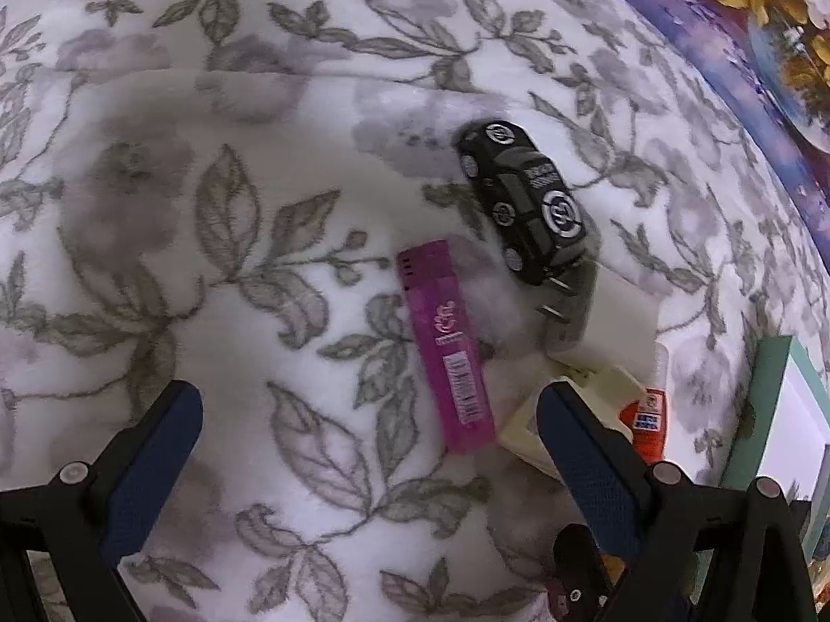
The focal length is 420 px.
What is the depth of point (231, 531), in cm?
12.8
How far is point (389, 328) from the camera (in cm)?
15.5
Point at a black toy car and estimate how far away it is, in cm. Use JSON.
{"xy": [522, 191], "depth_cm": 15.3}
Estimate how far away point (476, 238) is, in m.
0.168
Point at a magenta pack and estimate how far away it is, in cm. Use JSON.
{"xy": [446, 339], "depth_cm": 14.8}
